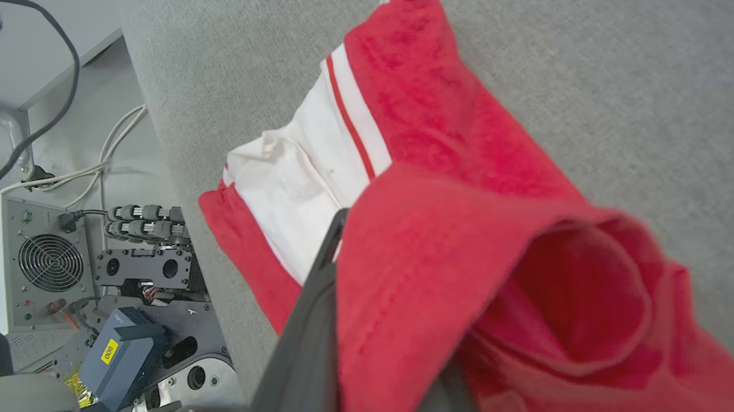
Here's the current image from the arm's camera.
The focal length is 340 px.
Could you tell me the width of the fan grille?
~4.4 inches.

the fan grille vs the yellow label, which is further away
The fan grille.

